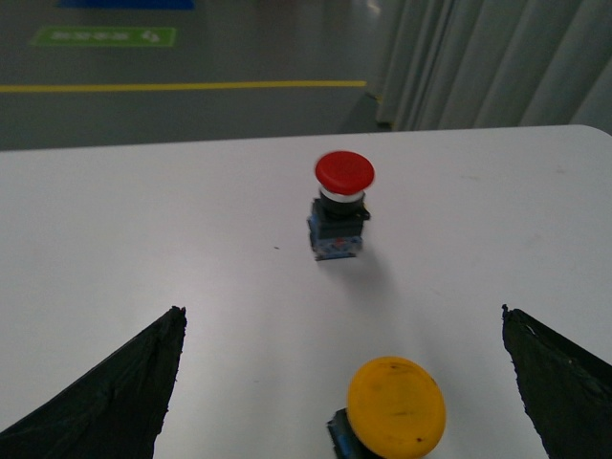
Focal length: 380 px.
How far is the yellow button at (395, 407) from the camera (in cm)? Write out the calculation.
Physical size ≈ 3.7 cm
Edge pixels: (346, 407), (445, 407)
Size in pixels = 445 - 346 = 99 px
Distance from the camera = focal length · physical size / size in pixels = 380 · 3.7 / 99 = 14.2 cm
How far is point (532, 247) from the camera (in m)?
0.306
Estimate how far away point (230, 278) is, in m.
0.267
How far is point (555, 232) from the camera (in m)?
0.319
